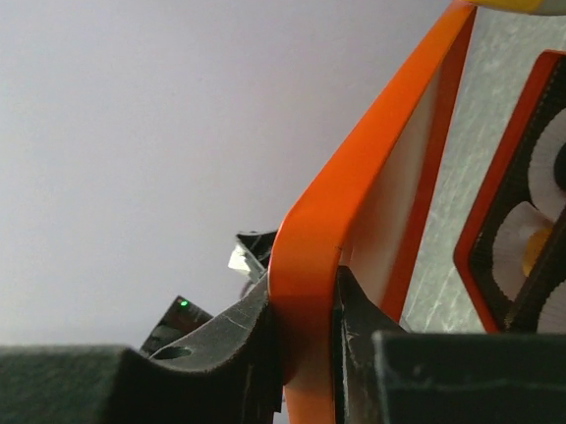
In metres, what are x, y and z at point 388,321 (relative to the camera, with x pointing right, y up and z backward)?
(0.023, -0.024, -0.090)

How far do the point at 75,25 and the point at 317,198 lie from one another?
2.396 feet

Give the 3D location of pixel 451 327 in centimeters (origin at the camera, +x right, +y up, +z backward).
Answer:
(20.5, -14.1, -49.7)

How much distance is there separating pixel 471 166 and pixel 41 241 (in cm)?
69.3

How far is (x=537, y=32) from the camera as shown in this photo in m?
0.444

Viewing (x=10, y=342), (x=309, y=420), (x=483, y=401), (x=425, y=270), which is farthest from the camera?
(x=10, y=342)

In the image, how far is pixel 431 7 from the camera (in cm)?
67.0

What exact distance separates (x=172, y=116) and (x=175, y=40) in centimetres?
11.8

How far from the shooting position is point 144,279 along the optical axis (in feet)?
2.458

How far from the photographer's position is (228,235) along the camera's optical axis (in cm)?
73.1

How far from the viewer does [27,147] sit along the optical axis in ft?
2.417

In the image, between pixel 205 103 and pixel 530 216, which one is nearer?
pixel 530 216

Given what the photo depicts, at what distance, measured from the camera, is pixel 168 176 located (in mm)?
726

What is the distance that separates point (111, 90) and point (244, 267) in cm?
41.1

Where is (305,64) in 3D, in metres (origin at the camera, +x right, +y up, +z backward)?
(0.037, 0.239, -0.692)

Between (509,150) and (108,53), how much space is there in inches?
24.49

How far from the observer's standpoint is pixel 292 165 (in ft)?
2.332

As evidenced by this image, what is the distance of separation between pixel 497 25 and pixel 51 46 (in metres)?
0.676

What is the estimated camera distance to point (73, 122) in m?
0.726

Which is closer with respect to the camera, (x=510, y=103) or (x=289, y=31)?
(x=510, y=103)

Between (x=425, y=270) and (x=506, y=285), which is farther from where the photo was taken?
(x=425, y=270)

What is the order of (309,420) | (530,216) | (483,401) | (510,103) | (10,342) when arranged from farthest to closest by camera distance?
(10,342) > (510,103) > (530,216) > (309,420) > (483,401)

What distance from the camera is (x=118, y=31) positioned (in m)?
0.703
